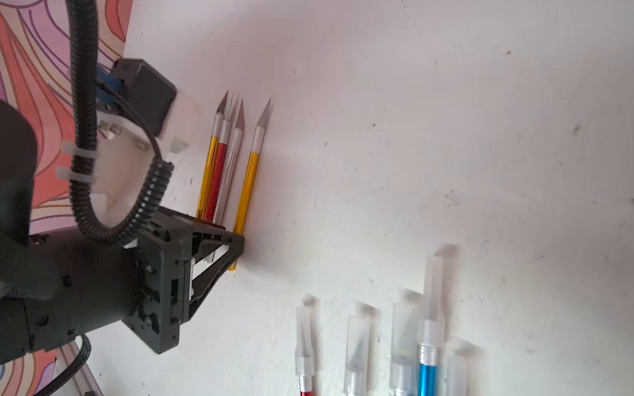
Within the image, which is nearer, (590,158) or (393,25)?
(590,158)

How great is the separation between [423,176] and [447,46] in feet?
0.213

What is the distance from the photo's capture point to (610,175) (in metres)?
0.151

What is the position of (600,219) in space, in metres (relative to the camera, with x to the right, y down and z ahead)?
(0.108, 0.009, 0.149)

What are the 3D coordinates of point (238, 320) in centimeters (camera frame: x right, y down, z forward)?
(-6.5, 9.3, 27.2)

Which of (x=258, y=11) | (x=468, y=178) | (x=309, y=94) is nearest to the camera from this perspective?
(x=468, y=178)

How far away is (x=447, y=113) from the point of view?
0.197 m

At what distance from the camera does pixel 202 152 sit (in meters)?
0.352

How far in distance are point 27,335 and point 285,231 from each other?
163 mm

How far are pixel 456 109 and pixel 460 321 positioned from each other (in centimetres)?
9.9

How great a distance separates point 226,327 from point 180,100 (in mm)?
172

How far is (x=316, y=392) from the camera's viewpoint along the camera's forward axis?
213mm

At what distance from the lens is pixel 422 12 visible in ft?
0.715

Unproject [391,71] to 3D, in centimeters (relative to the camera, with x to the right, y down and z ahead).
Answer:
(4.2, -6.9, 22.4)

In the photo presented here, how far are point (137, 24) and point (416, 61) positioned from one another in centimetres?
49.6

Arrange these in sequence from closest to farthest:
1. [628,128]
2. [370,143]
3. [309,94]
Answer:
[628,128] < [370,143] < [309,94]

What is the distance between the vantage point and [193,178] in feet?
1.165

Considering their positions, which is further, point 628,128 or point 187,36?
point 187,36

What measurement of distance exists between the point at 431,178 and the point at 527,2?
8.3 centimetres

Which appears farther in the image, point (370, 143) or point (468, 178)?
point (370, 143)

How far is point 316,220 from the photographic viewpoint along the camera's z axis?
239 mm

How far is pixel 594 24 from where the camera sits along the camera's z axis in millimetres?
165

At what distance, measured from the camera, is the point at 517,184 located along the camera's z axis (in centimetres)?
16.9
